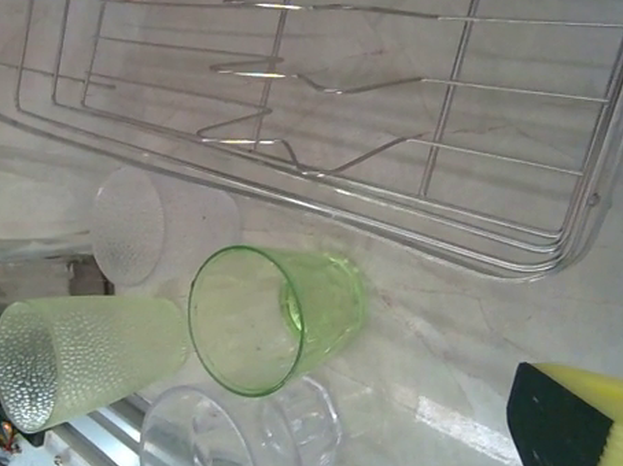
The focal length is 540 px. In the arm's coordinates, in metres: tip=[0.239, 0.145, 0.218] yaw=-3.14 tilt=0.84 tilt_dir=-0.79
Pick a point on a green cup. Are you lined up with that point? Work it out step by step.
Green cup: pixel (273, 311)
Spot straight below the gripper: (515, 294)
Offset right in the picture ≈ -0.139 m
Offset up in the picture ≈ -0.017 m
Picture right, in the arm's axes = (cos(yaw), sin(yaw)) = (cos(-3.14), sin(-3.14)) = (-1.000, -0.002)
Picture up, in the arm's axes = (-sin(yaw), cos(yaw)) = (0.002, -1.000)
Move = offset right × picture right + offset up × picture up = -0.139 × (-1.000, -0.002) + (-0.017) × (0.002, -1.000) = (0.139, 0.017) m
Target = tip + move = (0.239, 0.145) + (0.139, 0.017) = (0.378, 0.162) m
Length of the move = √(0.139² + 0.017²) = 0.140 m
Lined up (within 0.02 m)? 0.140 ≥ 0.02, so no
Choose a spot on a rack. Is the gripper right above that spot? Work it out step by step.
Rack: pixel (398, 51)
Spot straight below the gripper: (515, 294)
Offset right in the picture ≈ -0.051 m
Offset up in the picture ≈ 0.131 m
Picture right, in the arm's axes = (cos(yaw), sin(yaw)) = (cos(-3.14), sin(-3.14)) = (-1.000, -0.002)
Picture up, in the arm's axes = (-sin(yaw), cos(yaw)) = (0.002, -1.000)
Move = offset right × picture right + offset up × picture up = -0.051 × (-1.000, -0.002) + 0.131 × (0.002, -1.000) = (0.051, -0.131) m
Target = tip + move = (0.239, 0.145) + (0.051, -0.131) = (0.290, 0.014) m
Length of the move = √(0.051² + (-0.131)²) = 0.141 m
Lined up (within 0.02 m)? 0.141 ≥ 0.02, so no
